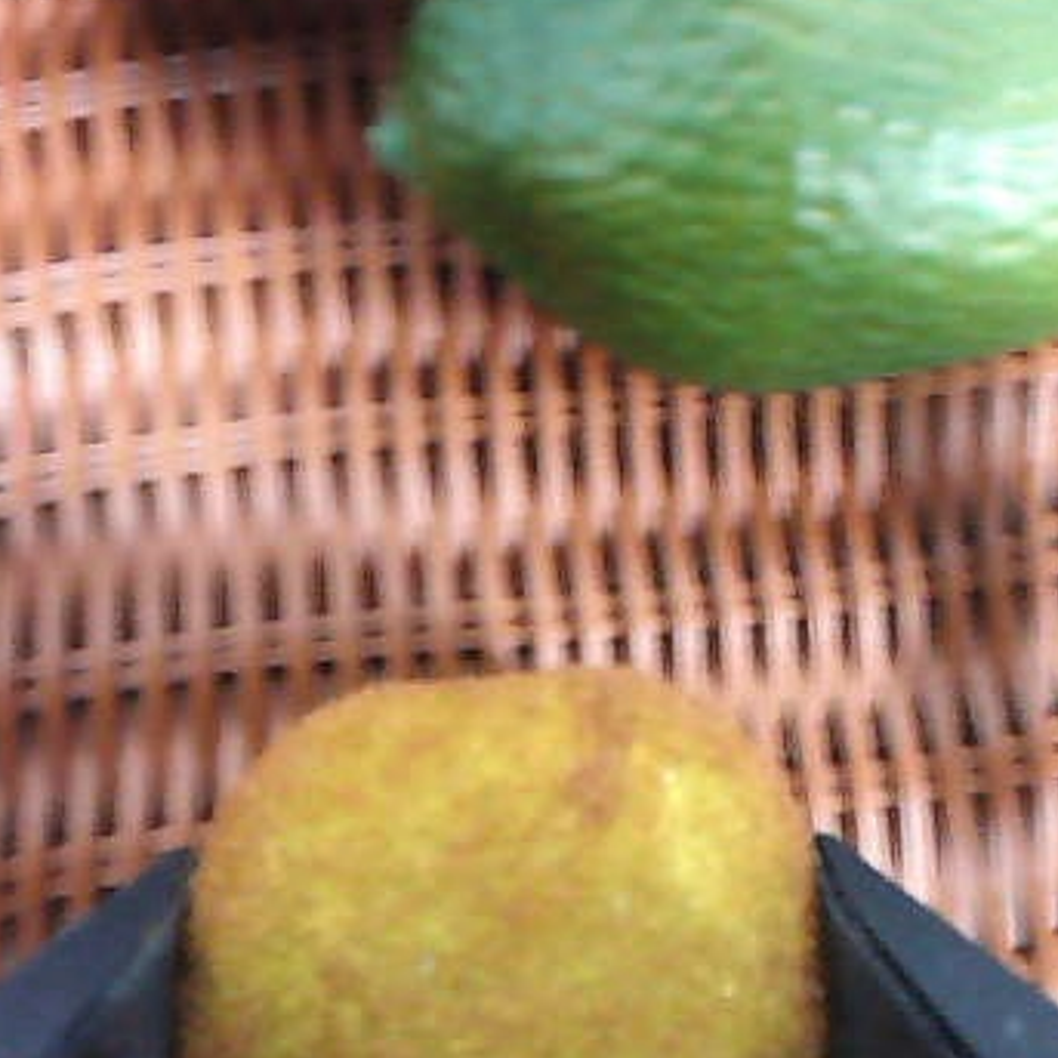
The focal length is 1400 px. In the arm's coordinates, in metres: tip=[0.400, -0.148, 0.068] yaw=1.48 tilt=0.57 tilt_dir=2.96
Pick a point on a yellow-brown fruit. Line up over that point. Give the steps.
Yellow-brown fruit: at (501, 991)
Spot straight below the gripper: (519, 884)
Offset right in the image ≈ -0.002 m
Offset up in the image ≈ -0.006 m
Image right, in the arm's axes = (cos(yaw), sin(yaw)) = (cos(1.48), sin(1.48)) = (0.091, 0.996)
Image up, in the arm's axes = (-sin(yaw), cos(yaw)) = (-0.996, 0.091)
Move = offset right × image right + offset up × image up = -0.002 × (0.091, 0.996) + (-0.006) × (-0.996, 0.091) = (0.006, -0.003) m
New position = tip + move = (0.400, -0.148) + (0.006, -0.003) = (0.406, -0.151) m
Length of the move = √(0.006² + (-0.003)²) = 0.007 m
Lined up before moving (within 0.02 m)? 0.007 < 0.02, so yes
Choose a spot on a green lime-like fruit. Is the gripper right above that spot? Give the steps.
Green lime-like fruit: at (855, 87)
Spot straight below the gripper: (519, 884)
Offset right in the image ≈ 0.027 m
Offset up in the image ≈ 0.065 m
Image right, in the arm's axes = (cos(yaw), sin(yaw)) = (cos(1.48), sin(1.48)) = (0.091, 0.996)
Image up, in the arm's axes = (-sin(yaw), cos(yaw)) = (-0.996, 0.091)
Move = offset right × image right + offset up × image up = 0.027 × (0.091, 0.996) + 0.065 × (-0.996, 0.091) = (-0.062, 0.033) m
New position = tip + move = (0.400, -0.148) + (-0.062, 0.033) = (0.338, -0.115) m
Length of the move = √((-0.062)² + 0.033²) = 0.070 m
Lined up (within 0.02 m)? 0.070 ≥ 0.02, so no
